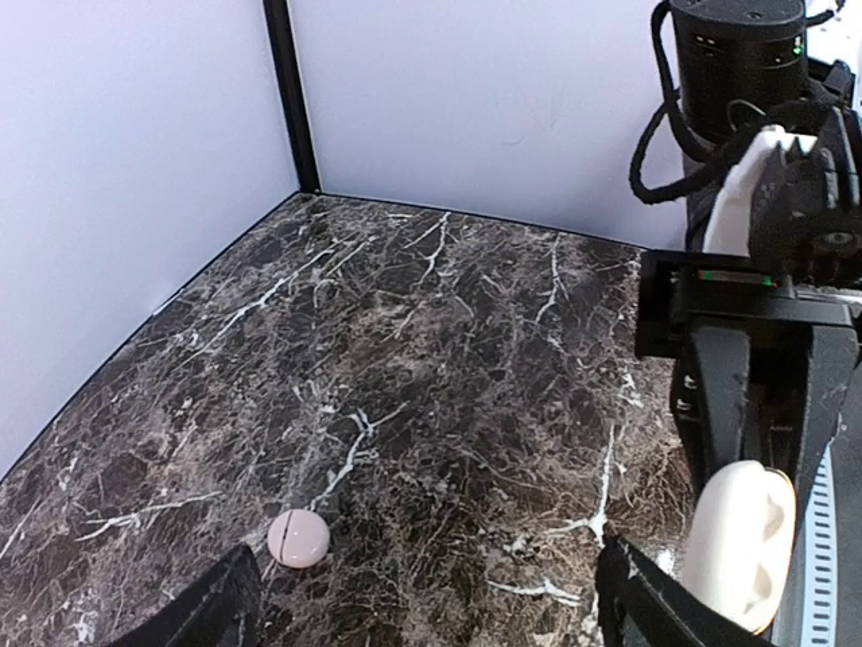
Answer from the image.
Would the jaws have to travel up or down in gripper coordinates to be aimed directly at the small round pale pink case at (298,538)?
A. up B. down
B
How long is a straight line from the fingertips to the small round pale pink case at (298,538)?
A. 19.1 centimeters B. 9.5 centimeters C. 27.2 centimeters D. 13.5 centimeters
C
